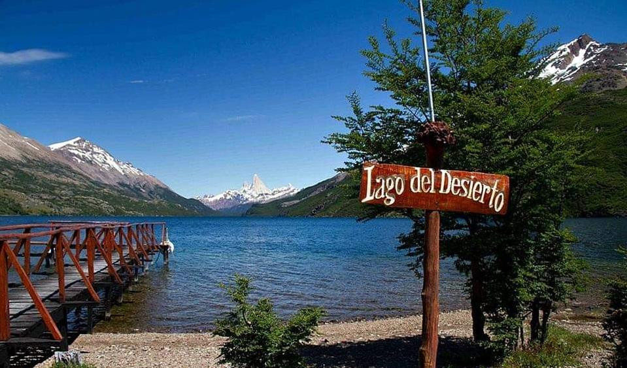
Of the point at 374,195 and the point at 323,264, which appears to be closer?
the point at 374,195

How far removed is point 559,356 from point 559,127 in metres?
7.32

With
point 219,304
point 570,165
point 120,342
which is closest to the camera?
point 570,165

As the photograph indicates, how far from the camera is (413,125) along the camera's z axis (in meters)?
12.5

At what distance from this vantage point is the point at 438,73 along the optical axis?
1309 centimetres

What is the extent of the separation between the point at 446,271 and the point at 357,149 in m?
32.0

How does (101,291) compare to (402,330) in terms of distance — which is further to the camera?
(101,291)

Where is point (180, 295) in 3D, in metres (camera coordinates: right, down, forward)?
(-9.96, 8.30, 31.50)

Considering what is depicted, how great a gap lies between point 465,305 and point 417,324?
7.91 meters

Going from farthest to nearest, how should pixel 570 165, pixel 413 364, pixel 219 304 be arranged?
pixel 219 304, pixel 413 364, pixel 570 165

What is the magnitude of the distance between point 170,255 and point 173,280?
81.5 feet

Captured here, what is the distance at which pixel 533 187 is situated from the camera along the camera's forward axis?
441 inches

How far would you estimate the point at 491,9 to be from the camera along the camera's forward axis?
1307cm

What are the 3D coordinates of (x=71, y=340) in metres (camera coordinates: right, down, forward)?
(-10.59, 6.87, 18.47)

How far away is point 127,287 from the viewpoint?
3278 cm

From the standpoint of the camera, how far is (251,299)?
28578mm

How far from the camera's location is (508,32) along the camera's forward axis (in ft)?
44.1

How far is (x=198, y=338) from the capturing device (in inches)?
761

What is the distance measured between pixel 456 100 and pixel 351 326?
46.4 ft

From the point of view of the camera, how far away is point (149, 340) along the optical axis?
18.9m

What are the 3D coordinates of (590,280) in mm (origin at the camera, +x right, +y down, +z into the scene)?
(8584, 3004, 13094)

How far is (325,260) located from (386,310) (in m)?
27.8
